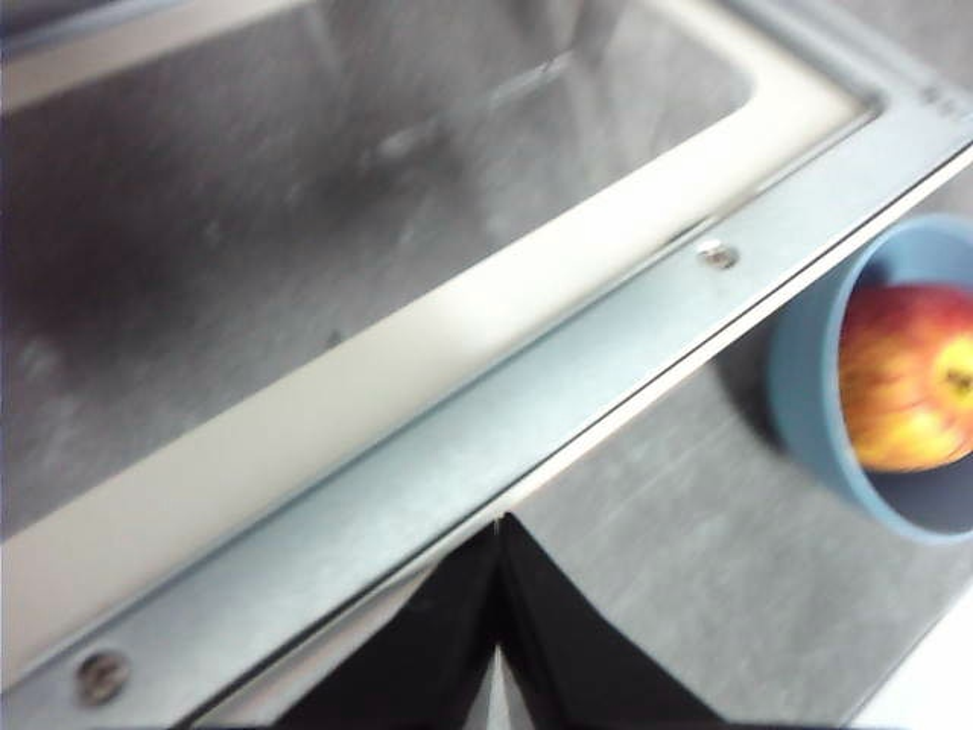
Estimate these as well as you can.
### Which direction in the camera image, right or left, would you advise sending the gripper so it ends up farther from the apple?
Left.

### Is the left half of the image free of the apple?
Yes.

